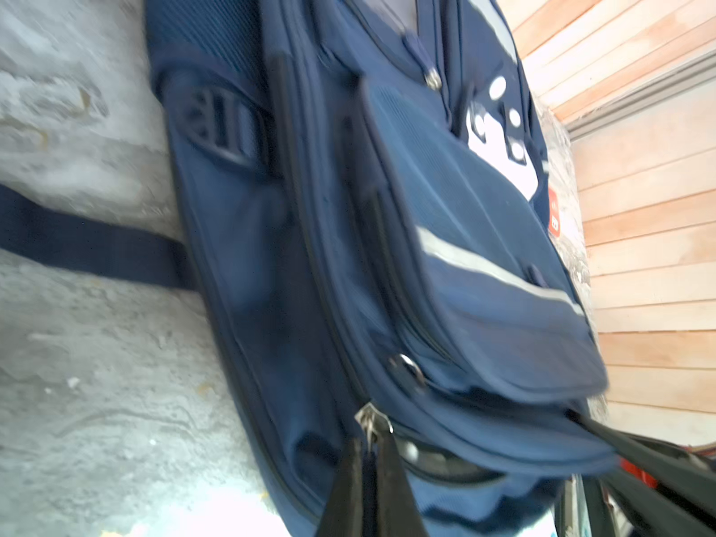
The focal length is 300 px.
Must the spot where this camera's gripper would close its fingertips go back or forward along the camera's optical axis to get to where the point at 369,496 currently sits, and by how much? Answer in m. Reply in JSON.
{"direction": "back", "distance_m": 0.022}

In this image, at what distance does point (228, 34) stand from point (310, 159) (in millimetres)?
74

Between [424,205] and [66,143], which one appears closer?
[424,205]

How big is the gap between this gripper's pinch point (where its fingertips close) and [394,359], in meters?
0.027

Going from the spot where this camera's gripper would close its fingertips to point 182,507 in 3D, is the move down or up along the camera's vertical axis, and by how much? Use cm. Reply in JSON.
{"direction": "down", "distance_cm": 5.5}

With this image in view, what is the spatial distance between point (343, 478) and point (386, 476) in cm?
1.1

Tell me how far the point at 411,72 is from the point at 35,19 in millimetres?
192

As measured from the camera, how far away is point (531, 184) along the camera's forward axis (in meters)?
0.291

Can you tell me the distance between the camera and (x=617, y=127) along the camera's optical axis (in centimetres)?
66.1

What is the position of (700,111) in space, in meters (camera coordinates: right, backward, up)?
(0.661, -0.563, 0.284)

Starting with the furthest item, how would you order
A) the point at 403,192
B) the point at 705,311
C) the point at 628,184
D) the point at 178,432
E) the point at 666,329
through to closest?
the point at 628,184, the point at 666,329, the point at 705,311, the point at 178,432, the point at 403,192

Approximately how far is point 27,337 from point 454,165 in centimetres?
20.1

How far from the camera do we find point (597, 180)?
686 millimetres

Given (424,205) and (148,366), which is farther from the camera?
(148,366)

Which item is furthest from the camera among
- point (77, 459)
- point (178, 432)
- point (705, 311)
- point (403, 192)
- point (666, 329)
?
point (666, 329)

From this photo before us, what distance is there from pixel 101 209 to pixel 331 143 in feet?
0.376

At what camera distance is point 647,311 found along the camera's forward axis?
1.969ft

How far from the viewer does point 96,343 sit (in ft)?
0.454

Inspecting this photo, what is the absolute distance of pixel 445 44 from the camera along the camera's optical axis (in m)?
0.243

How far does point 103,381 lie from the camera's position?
13.7 centimetres

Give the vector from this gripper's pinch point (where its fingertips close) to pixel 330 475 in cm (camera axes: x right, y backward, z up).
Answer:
(-1.4, -3.3, -2.9)

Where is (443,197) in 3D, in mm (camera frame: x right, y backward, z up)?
(40, -140, 31)

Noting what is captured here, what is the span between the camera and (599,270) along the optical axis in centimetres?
67.0

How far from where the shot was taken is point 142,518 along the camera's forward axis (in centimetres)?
13.7

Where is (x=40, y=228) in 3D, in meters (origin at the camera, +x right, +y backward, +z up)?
(-0.135, -0.133, 0.016)

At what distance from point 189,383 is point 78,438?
0.142 feet

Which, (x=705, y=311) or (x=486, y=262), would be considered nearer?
(x=486, y=262)
